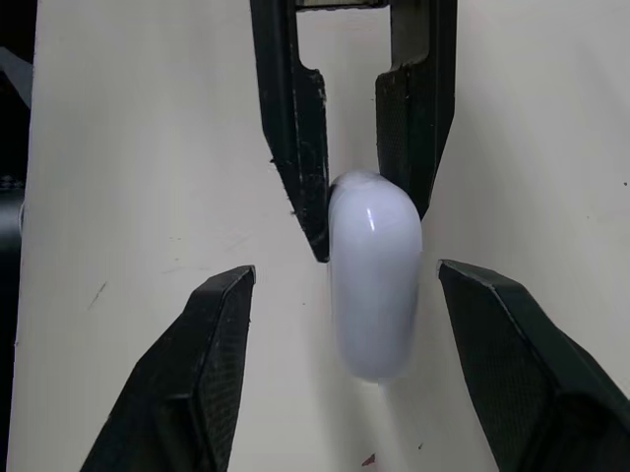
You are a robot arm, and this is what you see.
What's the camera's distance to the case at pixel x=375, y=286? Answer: Roughly 8.5 cm from the viewpoint.
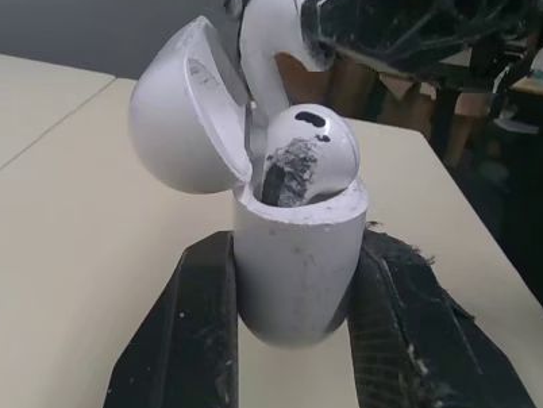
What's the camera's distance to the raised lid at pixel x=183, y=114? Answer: Roughly 7.4 cm from the viewpoint.
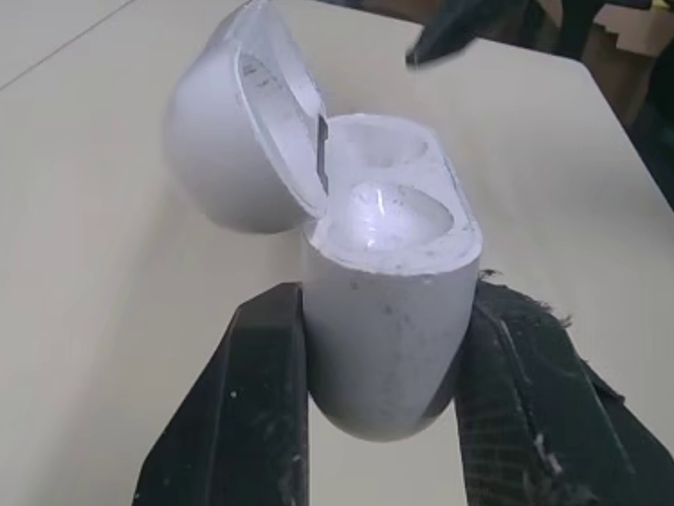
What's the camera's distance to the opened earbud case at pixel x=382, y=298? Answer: Roughly 7.4 cm from the viewpoint.
